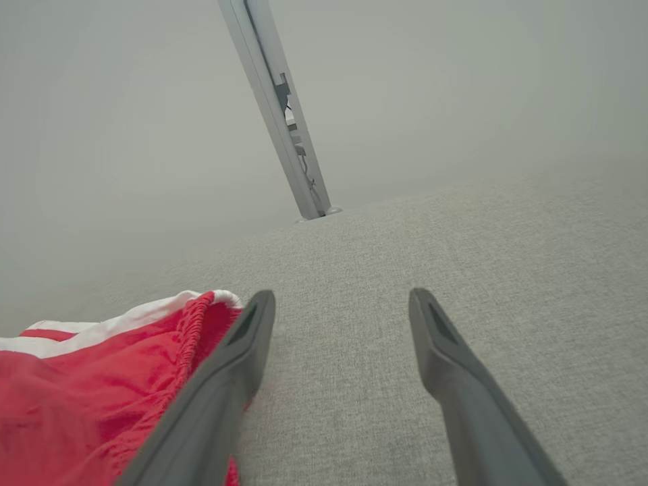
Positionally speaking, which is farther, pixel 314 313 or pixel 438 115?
pixel 438 115

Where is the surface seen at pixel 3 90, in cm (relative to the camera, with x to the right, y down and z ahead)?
(-56.5, -26.9, 60.2)

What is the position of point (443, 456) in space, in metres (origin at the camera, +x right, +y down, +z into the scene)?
(0.052, 0.093, 0.135)

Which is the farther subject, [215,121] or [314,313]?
[215,121]

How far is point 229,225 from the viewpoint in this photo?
0.72 meters

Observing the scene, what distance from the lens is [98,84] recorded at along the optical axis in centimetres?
59.9

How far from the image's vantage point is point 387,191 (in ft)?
2.25

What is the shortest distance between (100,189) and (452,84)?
700 millimetres

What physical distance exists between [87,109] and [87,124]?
1.05 inches

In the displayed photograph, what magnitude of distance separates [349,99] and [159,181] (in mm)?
400

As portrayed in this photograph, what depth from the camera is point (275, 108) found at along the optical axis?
618 mm

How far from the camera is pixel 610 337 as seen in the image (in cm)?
15.9

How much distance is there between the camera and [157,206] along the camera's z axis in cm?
70.2

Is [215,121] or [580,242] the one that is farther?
[215,121]

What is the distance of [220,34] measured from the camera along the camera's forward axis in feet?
1.85

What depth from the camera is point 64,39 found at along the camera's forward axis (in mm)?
567

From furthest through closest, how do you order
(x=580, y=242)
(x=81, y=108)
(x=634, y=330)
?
1. (x=81, y=108)
2. (x=580, y=242)
3. (x=634, y=330)

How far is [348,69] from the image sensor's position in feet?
1.92

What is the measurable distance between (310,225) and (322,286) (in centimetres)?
14.4

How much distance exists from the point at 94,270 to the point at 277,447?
79.0 centimetres

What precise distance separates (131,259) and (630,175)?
33.73 inches

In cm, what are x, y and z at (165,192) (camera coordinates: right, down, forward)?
(-31.9, -10.2, 68.8)

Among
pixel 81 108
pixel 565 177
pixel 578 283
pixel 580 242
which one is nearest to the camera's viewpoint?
pixel 578 283
